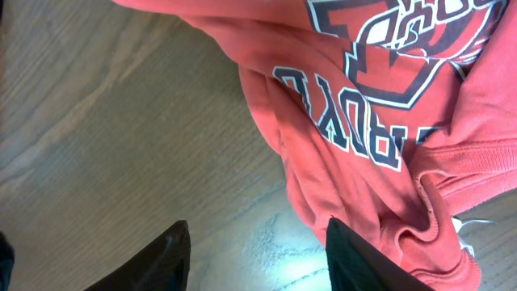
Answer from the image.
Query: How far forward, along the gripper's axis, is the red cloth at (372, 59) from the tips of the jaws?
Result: 10.7cm
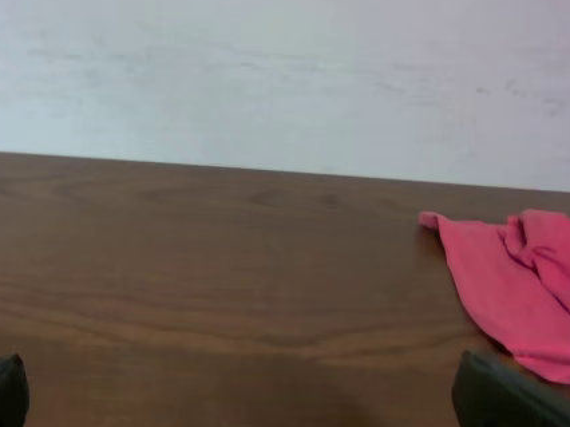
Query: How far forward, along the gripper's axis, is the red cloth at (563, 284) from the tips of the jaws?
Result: 27.8cm
